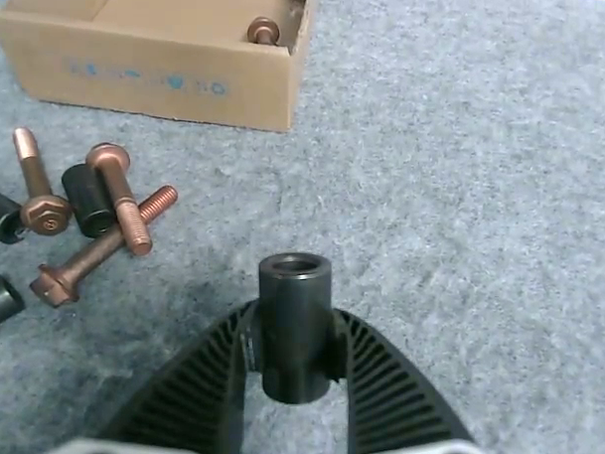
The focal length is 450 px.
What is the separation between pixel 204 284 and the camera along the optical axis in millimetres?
199

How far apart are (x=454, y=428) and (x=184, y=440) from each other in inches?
1.91

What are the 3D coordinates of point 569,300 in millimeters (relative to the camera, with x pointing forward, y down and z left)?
(198, 33, -120)

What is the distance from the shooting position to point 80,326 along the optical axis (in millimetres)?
186

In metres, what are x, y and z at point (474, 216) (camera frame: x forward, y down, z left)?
(0.225, -0.006, -0.087)

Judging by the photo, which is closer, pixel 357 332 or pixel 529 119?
pixel 357 332

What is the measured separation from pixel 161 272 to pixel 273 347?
101mm

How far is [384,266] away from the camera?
20.6 cm

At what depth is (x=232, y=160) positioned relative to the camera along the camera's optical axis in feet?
0.801

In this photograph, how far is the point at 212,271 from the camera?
20.3 centimetres

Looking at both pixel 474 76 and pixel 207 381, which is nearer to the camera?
pixel 207 381

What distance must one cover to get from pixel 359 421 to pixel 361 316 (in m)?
0.107

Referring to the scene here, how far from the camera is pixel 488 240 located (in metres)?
0.216

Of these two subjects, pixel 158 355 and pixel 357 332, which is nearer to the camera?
pixel 357 332

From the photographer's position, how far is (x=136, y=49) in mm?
223

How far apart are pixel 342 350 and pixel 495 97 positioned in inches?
9.23

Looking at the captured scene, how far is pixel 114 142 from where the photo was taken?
249 millimetres

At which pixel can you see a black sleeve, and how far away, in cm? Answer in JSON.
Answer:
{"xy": [295, 322], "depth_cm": 11.6}
